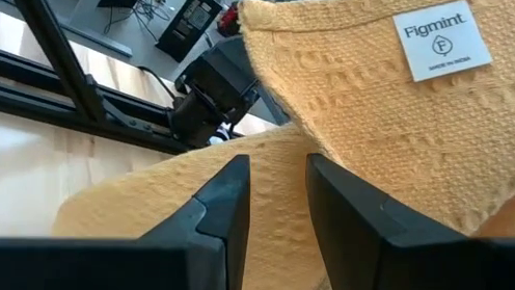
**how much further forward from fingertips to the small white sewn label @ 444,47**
0.035 m

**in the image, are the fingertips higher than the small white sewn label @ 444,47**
no

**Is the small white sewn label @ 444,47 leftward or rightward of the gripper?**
right

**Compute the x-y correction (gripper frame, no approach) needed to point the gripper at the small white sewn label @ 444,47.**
right by 0.069 m, then up by 0.034 m

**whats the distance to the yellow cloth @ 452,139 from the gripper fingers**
0.071 m

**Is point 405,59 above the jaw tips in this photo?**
yes

